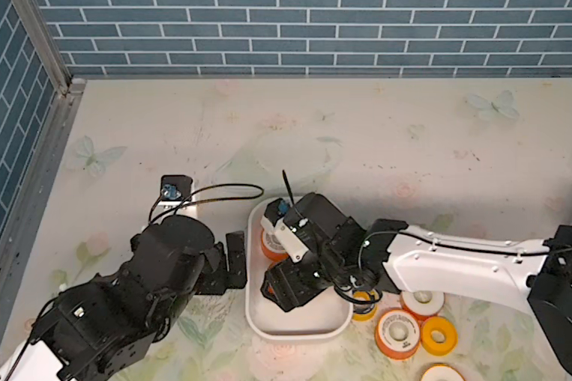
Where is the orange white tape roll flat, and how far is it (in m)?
(397, 332), 0.871 m
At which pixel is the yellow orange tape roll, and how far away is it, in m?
(439, 337), 0.871 m
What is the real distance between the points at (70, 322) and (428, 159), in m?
0.774
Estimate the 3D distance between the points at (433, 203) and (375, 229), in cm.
39.1
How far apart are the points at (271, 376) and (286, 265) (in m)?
0.192
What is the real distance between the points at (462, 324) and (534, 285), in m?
0.439
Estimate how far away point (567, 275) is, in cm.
53.1
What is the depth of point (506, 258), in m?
0.534
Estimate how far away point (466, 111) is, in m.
1.195
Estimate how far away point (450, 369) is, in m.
0.826
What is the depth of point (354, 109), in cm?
117.9
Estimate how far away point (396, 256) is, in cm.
61.6
